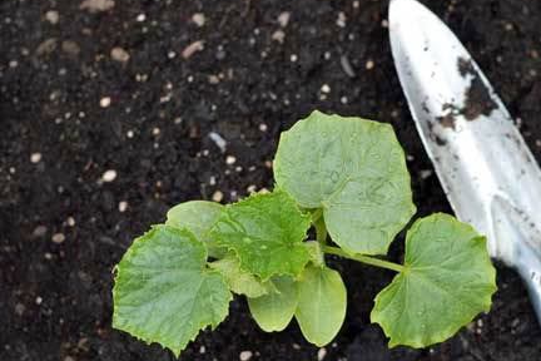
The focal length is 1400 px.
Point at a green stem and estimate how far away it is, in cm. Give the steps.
Position in the image: (363, 258)
Endpoints: (321, 247), (403, 270)
Span in pixels = √((403 - 321)² + (270 - 247)²) = 85 px
Physical span ≈ 4.5 cm
Depth = focal length · physical span / span in pixels = 1400 · 4.5 / 85 = 74.1 cm
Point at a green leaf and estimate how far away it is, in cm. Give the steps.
Position in the image: (347, 178)
Endpoints: (296, 123), (398, 231)
Span in pixels = √((398 - 296)² + (231 - 123)²) = 149 px
Physical span ≈ 7.7 cm
Depth = focal length · physical span / span in pixels = 1400 · 7.7 / 149 = 72.3 cm
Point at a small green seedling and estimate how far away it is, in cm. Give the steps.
Position in the image: (293, 266)
Endpoints: (117, 273), (481, 236)
Span in pixels = √((481 - 117)² + (273 - 236)²) = 366 px
Physical span ≈ 18.8 cm
Depth = focal length · physical span / span in pixels = 1400 · 18.8 / 366 = 71.9 cm
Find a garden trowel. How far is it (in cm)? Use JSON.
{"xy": [509, 214], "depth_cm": 81.9}
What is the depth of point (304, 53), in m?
0.856
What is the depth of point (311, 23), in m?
0.861
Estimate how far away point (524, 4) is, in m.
0.873
